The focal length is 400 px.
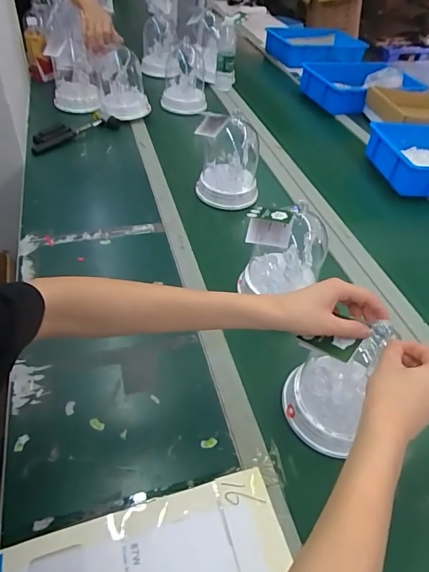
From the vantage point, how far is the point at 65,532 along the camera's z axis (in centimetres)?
46.7

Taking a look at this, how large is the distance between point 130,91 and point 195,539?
1181 mm

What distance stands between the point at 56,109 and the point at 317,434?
3.946 feet

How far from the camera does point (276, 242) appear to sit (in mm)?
648

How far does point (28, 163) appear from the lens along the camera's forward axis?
3.398 ft

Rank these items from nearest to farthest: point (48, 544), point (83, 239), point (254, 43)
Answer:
point (48, 544) < point (83, 239) < point (254, 43)

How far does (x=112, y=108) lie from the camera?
1.185 metres

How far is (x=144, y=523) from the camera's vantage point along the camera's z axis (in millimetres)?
483

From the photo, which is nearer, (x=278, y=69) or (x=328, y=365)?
(x=328, y=365)

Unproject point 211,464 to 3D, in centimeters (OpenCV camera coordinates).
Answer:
(-0.4, 24.0, 54.0)

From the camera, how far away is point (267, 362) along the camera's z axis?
2.200 ft

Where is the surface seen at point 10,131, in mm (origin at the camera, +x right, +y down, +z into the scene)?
(-488, -369, 958)

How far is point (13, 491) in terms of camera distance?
0.490 meters

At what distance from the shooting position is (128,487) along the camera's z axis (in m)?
0.511

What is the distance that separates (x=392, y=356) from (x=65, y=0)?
1.834 metres

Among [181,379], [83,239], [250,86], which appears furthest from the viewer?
[250,86]

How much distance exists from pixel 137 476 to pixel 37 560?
13.6 cm

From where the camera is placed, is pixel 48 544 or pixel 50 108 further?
pixel 50 108

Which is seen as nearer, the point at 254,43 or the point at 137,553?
the point at 137,553

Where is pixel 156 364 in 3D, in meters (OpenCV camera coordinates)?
(-0.092, 0.123, 0.636)

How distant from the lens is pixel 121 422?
57.1 cm

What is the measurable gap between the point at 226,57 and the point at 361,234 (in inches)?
33.35

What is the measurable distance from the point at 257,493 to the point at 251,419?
0.100 m
